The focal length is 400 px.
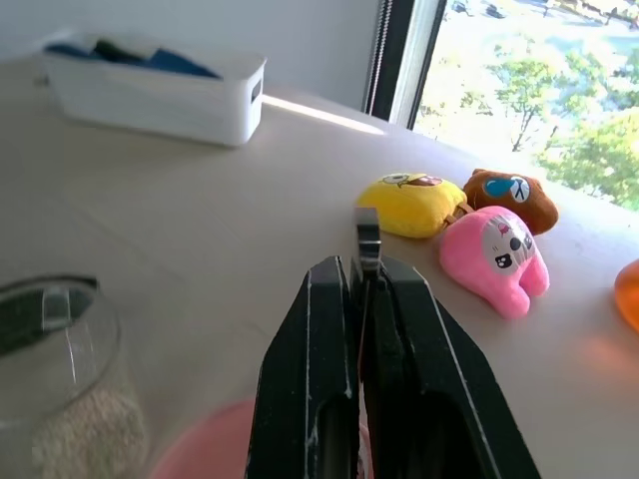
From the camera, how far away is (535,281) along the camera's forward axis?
0.31m

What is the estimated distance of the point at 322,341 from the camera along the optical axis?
6.4 cm

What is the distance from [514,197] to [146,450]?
348 mm

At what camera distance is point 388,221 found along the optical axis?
363 mm

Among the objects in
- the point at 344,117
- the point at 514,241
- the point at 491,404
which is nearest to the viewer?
the point at 491,404

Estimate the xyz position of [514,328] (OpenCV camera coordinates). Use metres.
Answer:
(0.160, 0.072, 0.312)

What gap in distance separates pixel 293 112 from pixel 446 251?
447mm

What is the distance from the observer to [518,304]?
0.29 m

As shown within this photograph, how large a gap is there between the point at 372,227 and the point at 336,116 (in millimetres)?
645

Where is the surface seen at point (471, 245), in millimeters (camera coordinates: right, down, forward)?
(126, 5, 314)

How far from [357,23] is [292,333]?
0.86 metres

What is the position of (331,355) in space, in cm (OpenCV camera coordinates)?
(0.3, 1.8, 6.2)

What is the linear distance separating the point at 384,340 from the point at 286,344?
0.02m

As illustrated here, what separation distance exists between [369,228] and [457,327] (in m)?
0.02

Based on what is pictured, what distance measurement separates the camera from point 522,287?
30.9 centimetres

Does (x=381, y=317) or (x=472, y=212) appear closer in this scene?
(x=381, y=317)

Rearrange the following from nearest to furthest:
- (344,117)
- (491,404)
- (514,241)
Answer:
(491,404) < (514,241) < (344,117)

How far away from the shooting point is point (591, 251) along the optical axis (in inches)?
15.71

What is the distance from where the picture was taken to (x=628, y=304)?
311 mm

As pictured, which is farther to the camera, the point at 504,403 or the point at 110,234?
the point at 110,234

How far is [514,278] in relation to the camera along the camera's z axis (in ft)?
0.97

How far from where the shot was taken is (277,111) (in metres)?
0.68

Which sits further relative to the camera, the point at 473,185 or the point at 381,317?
the point at 473,185
